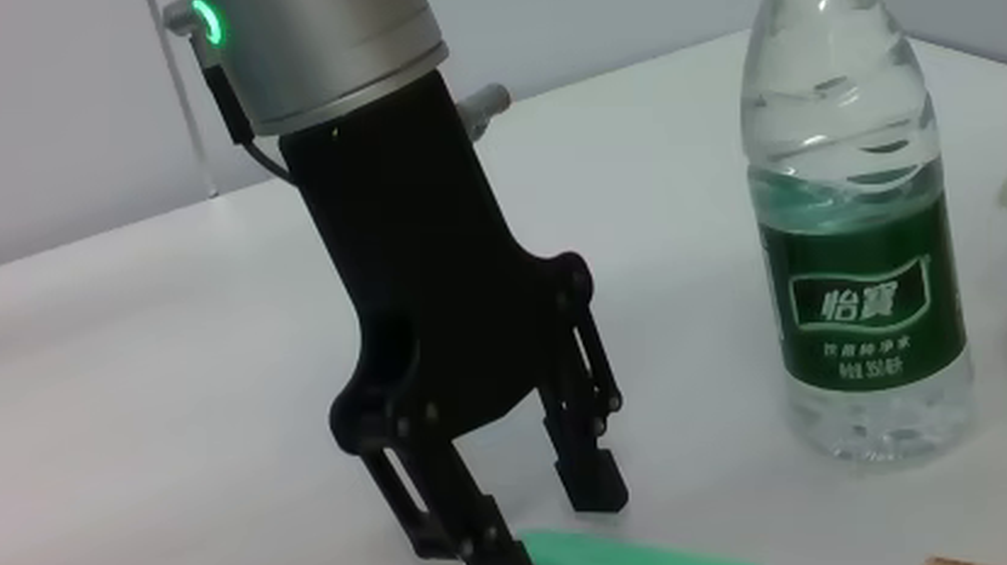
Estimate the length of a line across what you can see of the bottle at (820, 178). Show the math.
Physical span: about 5.8 cm
Opposite edges: (750, 188), (940, 162)
Span in pixels = sqrt((940 - 750)^2 + (188 - 162)^2) = 192 px
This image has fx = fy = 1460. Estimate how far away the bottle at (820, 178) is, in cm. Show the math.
Distance = focal length * physical span / span in pixels = 1460 * 5.8 / 192 = 44.1 cm
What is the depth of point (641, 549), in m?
0.43
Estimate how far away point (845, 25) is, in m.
0.43
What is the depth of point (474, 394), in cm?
38.7
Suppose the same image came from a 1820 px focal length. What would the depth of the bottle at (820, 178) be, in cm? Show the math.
Distance = focal length * physical span / span in pixels = 1820 * 5.8 / 192 = 55.0 cm
